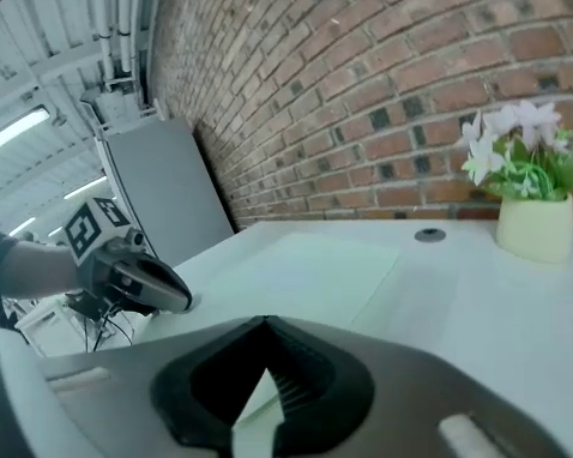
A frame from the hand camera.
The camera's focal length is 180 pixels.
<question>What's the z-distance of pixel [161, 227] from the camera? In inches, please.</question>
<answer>Around 33.9 inches</answer>
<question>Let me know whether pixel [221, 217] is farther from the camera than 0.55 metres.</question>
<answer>Yep</answer>
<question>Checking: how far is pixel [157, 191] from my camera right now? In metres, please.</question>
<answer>Around 0.844 metres</answer>
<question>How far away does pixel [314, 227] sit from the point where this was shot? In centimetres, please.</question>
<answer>Around 57.9 centimetres</answer>
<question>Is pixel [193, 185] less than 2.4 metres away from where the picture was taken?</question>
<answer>Yep</answer>
